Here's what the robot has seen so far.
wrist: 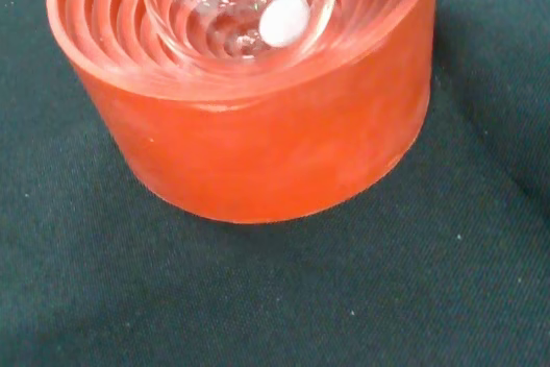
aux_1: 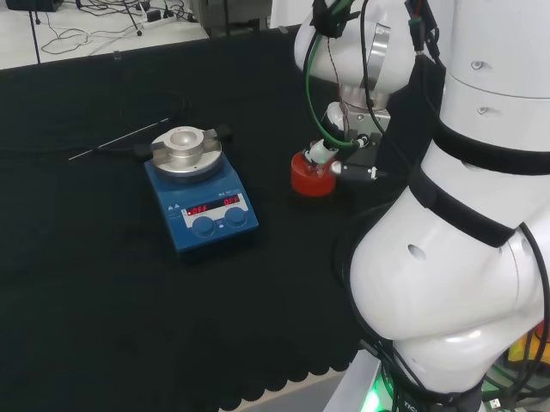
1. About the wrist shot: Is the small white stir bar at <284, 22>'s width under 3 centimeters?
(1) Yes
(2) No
1
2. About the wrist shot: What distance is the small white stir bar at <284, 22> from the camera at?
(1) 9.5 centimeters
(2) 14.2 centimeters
2
